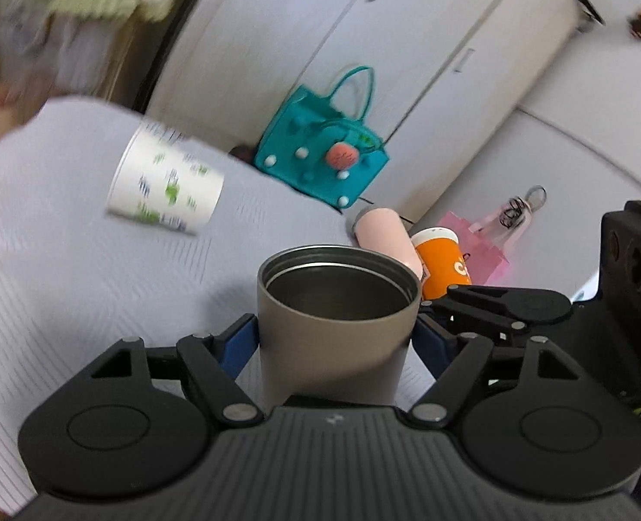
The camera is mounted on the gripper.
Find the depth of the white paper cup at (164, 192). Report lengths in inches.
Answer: approx. 8.0 inches
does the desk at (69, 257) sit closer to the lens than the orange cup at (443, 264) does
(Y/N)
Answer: Y
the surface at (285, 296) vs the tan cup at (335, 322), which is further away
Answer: the surface at (285, 296)
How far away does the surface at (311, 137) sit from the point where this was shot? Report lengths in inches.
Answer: approx. 28.3 inches
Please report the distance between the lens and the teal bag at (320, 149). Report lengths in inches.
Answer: approx. 29.3 inches
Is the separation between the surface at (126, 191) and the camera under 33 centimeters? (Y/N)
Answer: Y
